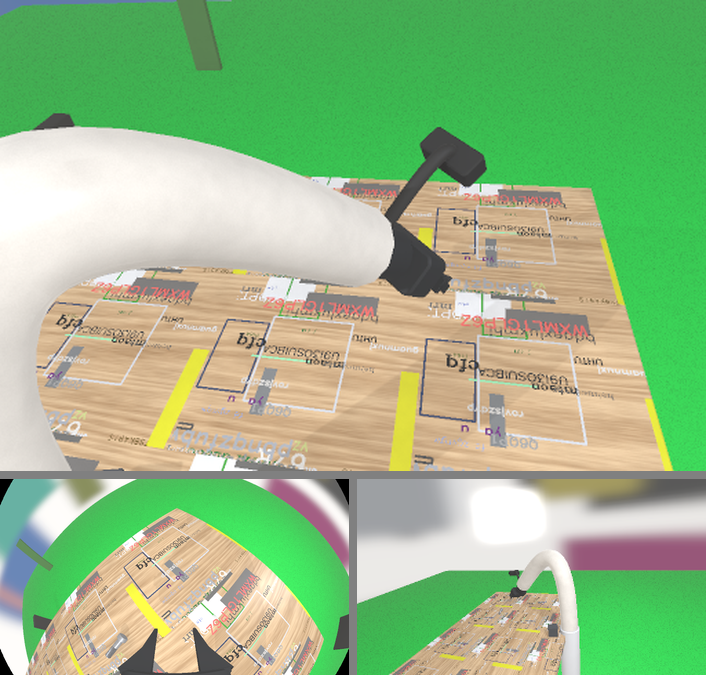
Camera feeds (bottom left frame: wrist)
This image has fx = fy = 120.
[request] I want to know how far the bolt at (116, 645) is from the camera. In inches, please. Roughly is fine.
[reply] 6 inches
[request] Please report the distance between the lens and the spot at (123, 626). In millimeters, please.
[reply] 190 millimeters
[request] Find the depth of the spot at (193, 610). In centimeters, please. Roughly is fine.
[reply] 19 centimeters
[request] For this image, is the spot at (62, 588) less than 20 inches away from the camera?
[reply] no
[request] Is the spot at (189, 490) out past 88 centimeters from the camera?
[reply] yes
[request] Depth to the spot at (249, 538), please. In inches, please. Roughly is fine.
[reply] 54 inches
